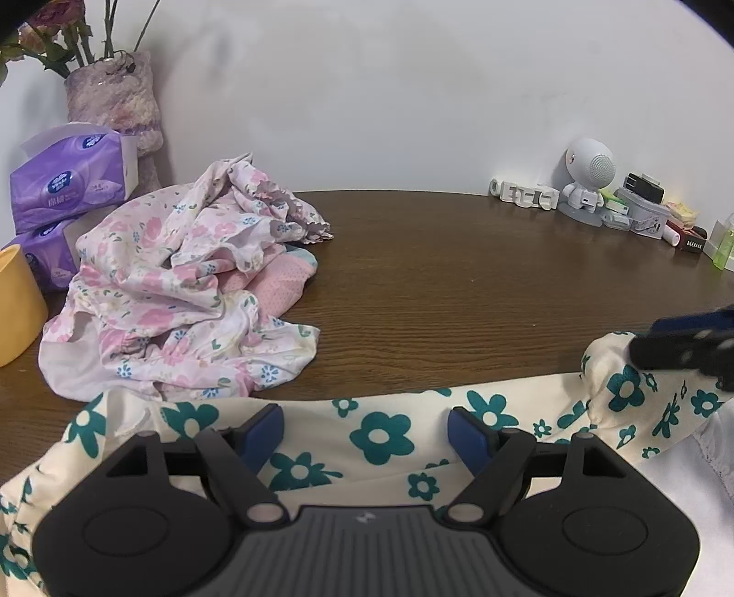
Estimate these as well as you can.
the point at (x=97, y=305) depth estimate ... 0.19 m
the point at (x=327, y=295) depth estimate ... 0.25 m
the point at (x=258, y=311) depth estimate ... 0.19 m
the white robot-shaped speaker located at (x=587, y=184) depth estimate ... 0.41 m
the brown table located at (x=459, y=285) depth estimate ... 0.26 m
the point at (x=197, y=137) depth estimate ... 0.38 m
